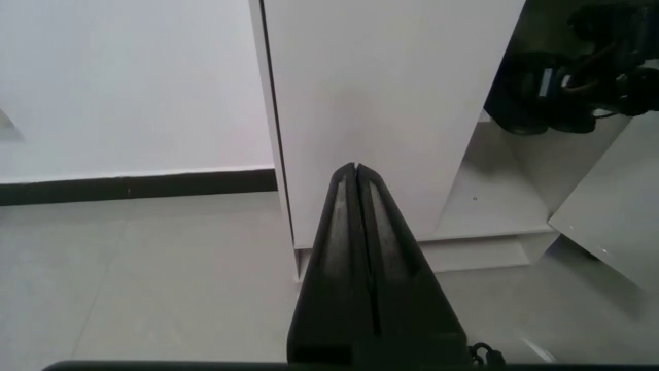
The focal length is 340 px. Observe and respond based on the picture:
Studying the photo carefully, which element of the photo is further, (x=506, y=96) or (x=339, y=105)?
(x=506, y=96)

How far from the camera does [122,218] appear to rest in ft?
2.247

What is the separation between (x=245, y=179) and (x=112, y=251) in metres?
0.288

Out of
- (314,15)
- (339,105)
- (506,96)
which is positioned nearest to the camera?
(314,15)

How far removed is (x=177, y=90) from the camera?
0.560 metres

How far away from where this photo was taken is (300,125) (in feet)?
1.125

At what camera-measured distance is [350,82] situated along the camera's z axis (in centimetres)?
31.4

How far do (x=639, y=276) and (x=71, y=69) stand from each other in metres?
0.904

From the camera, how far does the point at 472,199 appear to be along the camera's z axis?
0.573 metres

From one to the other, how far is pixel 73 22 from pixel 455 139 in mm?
553

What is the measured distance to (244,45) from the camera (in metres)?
0.518

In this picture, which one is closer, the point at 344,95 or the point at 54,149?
the point at 344,95

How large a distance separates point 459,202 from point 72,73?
667 millimetres

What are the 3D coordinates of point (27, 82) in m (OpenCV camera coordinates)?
(-0.483, -0.172, 0.534)

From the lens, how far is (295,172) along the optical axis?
1.282ft

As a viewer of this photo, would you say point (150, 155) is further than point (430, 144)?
Yes

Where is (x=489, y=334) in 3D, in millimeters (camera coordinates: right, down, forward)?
(277, 246, 563)

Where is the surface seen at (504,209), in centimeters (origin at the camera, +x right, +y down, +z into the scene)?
(29.9, 3.4, 56.2)

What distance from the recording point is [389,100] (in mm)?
332

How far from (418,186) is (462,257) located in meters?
0.287

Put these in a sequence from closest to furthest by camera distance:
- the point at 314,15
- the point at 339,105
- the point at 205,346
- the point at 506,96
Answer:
the point at 314,15 → the point at 339,105 → the point at 506,96 → the point at 205,346

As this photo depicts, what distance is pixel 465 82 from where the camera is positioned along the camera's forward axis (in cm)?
32.6

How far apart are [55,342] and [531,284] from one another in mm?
837
